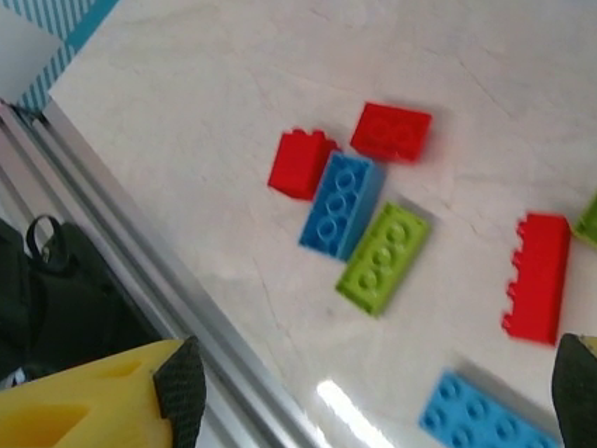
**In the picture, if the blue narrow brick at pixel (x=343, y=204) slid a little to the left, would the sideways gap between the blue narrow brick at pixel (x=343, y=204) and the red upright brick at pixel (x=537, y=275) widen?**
yes

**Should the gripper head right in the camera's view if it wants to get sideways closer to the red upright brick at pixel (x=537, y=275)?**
yes

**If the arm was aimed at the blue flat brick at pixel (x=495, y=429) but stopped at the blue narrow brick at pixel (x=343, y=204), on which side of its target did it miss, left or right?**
left

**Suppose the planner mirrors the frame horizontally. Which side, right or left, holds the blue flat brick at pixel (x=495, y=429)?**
left

